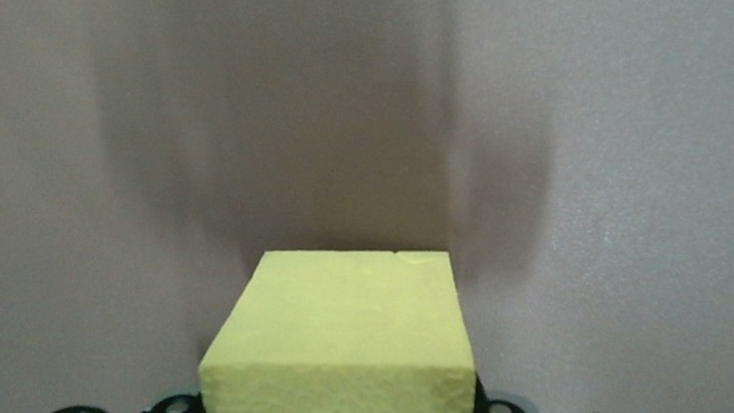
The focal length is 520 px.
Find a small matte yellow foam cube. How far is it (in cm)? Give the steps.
Position in the image: (337, 371)
Opposite edges: (201, 374), (474, 374)
Span in the image = 474 - 201 = 273 px
Real span ~ 5.7 cm
Distance from the camera = focal length * real span / span in the image = 520 * 5.7 / 273 = 10.9 cm
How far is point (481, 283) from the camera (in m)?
0.166
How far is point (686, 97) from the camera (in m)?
0.141
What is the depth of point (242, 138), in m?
0.168
